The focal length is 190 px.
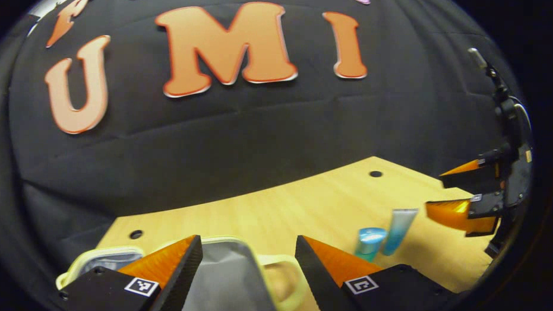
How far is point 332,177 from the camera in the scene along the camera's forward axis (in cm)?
67.4

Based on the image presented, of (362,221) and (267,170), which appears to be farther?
(267,170)

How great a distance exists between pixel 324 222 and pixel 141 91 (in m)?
0.605

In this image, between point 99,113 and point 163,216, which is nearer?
point 99,113

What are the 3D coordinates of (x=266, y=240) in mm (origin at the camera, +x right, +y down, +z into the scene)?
(-18, 232, 418)

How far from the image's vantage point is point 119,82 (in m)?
0.323

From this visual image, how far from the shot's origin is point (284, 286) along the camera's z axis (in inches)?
10.69

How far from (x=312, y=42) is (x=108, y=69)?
58.8 cm

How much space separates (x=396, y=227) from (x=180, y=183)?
1.832ft

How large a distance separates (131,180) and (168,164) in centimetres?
14.2

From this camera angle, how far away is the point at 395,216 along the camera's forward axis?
0.270m

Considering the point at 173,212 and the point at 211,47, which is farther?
the point at 173,212

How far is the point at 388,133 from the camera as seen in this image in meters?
0.728

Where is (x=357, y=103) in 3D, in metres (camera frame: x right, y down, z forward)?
(0.314, -0.220, 0.652)

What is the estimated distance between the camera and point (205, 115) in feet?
1.501

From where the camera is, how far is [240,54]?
16.65 inches

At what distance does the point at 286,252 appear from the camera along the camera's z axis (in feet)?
1.216

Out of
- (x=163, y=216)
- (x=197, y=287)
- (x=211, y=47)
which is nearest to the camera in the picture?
(x=197, y=287)

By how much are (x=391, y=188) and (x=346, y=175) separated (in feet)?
0.601

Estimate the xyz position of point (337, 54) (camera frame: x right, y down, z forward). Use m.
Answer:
(0.218, -0.382, 0.535)

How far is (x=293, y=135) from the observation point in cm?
58.4

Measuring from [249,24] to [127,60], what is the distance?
341 mm

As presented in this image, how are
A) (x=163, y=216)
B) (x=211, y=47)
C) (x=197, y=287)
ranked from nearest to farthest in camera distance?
(x=197, y=287)
(x=211, y=47)
(x=163, y=216)
